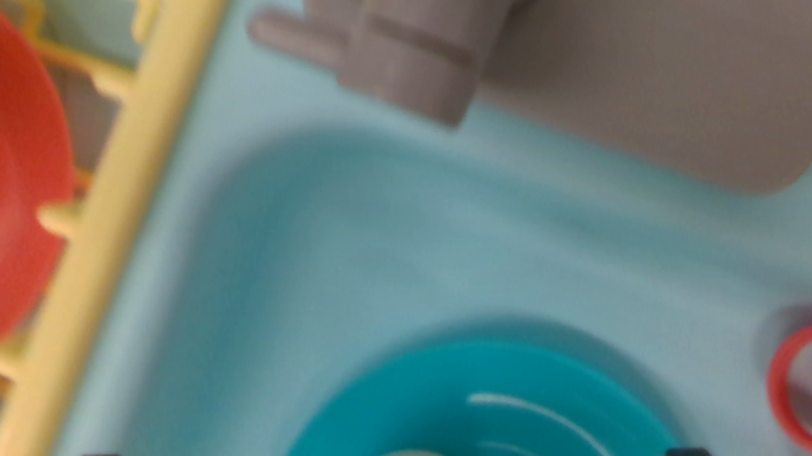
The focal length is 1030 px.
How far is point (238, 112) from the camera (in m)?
0.178
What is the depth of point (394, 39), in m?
0.128
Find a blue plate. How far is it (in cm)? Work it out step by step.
Position in the image: (553, 441)
Edges: (307, 429), (668, 429)
Span in the image = 668 − 307 = 361 px
Physical span ≈ 7.8 cm
Depth = focal length × physical span ÷ span in the image = 1030 × 7.8 ÷ 361 = 22.3 cm
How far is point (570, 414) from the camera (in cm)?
22.3
